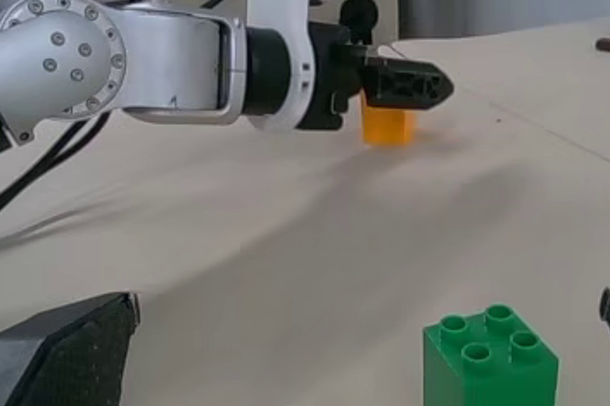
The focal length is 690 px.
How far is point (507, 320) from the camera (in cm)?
21.0
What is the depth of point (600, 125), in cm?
47.7
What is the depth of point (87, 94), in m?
0.317
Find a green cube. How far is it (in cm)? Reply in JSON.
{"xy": [491, 370], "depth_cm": 19.8}
